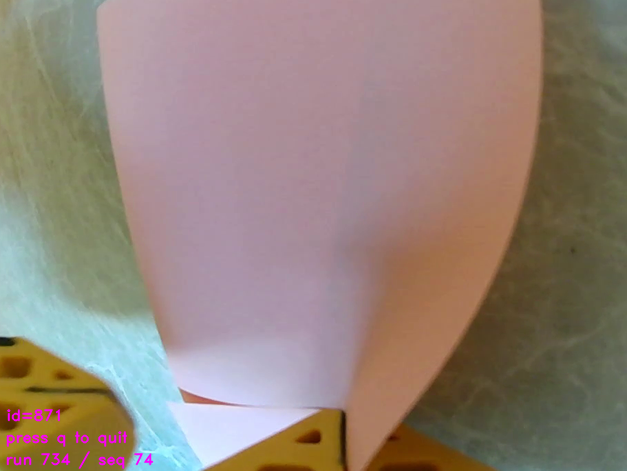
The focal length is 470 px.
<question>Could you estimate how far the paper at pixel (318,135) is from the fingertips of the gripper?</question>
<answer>Around 5.9 centimeters.</answer>
